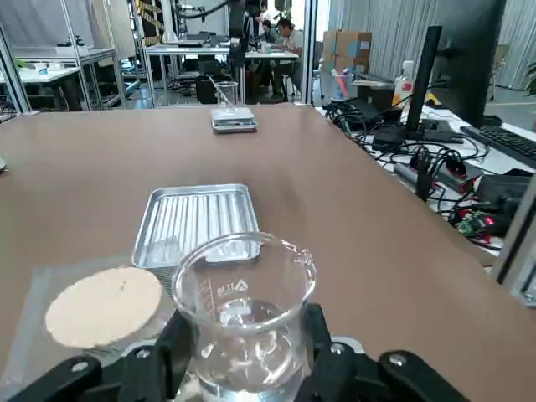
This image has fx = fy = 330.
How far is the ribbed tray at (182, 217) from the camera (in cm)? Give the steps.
Real size ≈ 19.8 cm
Opposite edges: (139, 229), (255, 219)
Apparent size = √((255 - 139)² + (229 - 219)²) = 116 px
Depth = focal length · real size / apparent size = 330 · 19.8 / 116 = 56.3 cm
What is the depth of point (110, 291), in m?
0.261
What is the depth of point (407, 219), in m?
0.607
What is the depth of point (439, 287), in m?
0.451
